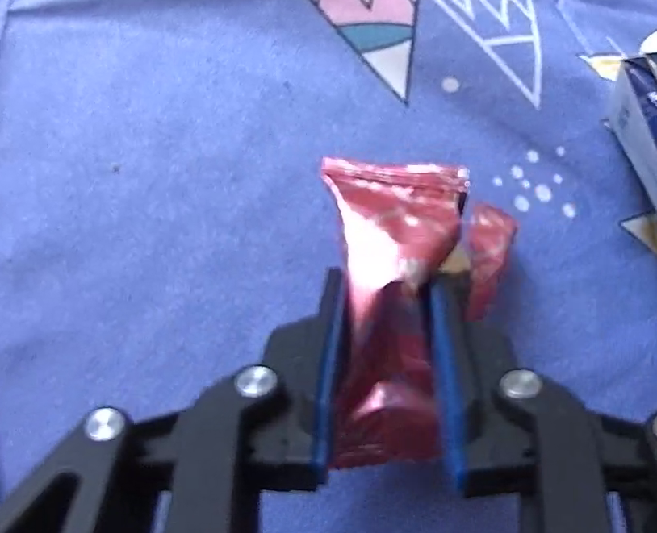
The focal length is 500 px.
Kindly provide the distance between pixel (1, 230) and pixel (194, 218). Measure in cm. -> 6.4
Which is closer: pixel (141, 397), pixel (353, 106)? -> pixel (141, 397)
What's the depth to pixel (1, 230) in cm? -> 12.9
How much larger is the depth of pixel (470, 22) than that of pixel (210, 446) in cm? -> 11.5
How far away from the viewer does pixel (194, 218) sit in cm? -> 14.7
